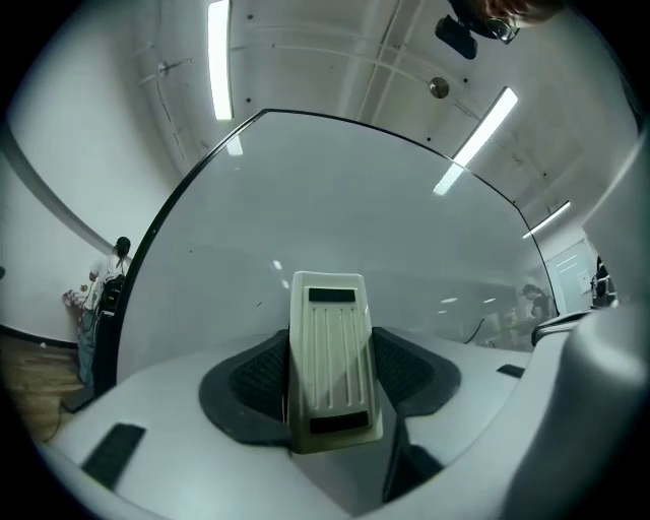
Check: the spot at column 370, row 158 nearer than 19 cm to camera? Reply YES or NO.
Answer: NO.
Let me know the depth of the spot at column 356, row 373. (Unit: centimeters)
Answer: 7.6
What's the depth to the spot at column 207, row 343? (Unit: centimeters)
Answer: 10.5
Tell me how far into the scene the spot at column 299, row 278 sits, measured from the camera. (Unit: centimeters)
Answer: 9.8
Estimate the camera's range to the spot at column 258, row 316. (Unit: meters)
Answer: 0.125
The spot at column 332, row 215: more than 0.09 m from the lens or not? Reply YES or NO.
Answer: YES.
